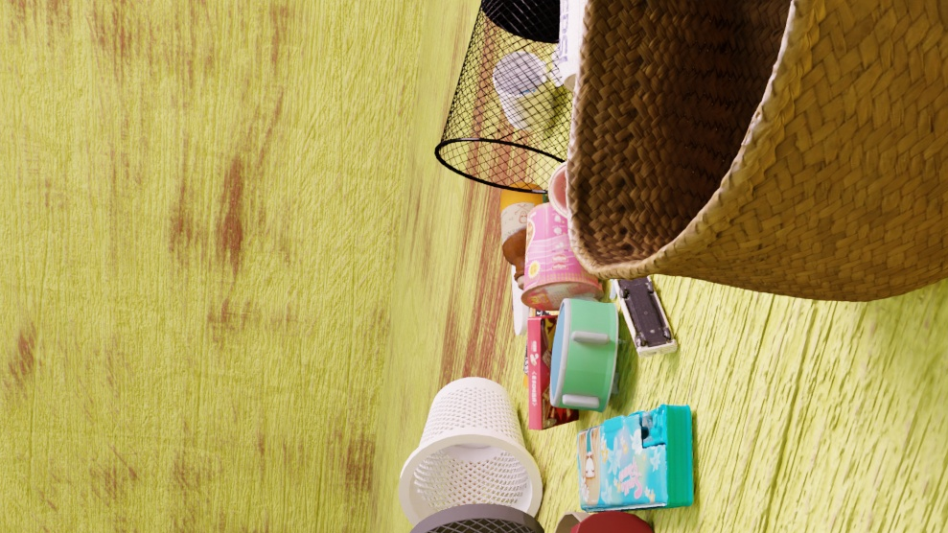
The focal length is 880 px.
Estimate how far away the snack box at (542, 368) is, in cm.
105.7
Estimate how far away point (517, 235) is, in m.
1.234
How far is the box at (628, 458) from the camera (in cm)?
87.7
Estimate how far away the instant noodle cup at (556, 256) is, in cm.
104.4
